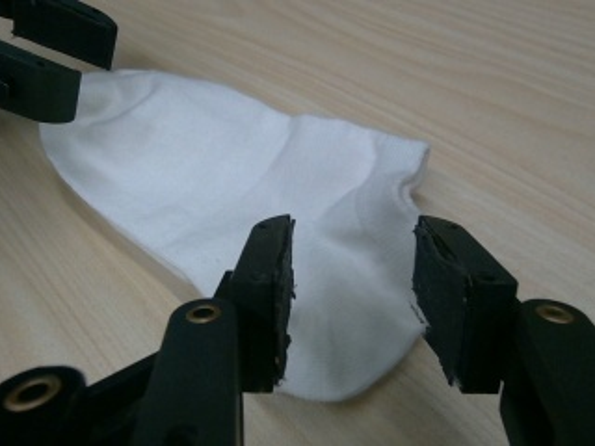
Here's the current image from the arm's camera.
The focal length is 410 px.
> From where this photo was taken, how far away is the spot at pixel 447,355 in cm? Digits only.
7.3
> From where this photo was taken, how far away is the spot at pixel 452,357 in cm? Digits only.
7.1
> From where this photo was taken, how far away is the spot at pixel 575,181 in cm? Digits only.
14.1
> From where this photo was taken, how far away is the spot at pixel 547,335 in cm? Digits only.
5.8
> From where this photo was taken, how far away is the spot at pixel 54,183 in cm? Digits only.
18.6
